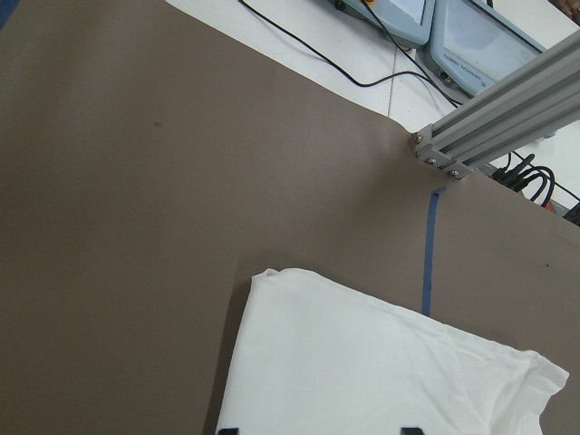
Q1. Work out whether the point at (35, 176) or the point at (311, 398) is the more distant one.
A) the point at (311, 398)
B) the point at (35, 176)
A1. A

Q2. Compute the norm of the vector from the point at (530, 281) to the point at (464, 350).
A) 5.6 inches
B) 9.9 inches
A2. A

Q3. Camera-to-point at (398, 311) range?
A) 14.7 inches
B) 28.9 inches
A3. A

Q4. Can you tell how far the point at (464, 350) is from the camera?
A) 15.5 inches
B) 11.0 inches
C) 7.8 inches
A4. A

